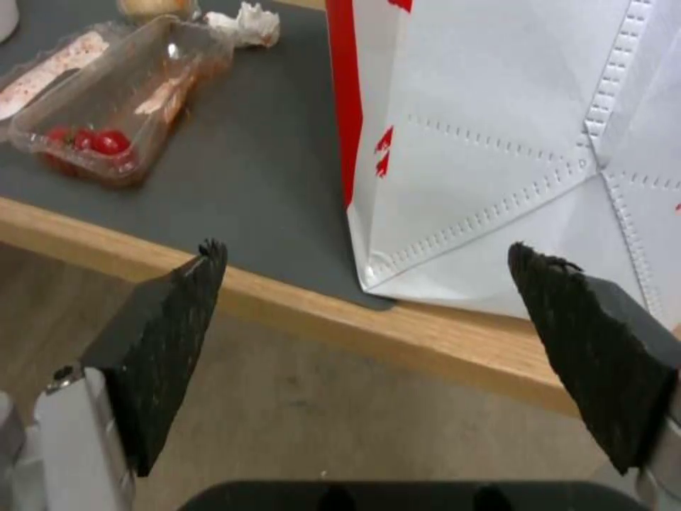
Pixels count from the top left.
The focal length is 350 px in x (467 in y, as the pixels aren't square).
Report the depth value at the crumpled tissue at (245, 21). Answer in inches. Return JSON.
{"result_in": 15.6}
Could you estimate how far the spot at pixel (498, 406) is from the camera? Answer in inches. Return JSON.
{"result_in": 42.4}
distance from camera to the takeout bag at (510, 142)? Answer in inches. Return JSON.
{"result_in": 6.5}
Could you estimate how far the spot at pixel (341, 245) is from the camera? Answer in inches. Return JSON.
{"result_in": 10.1}
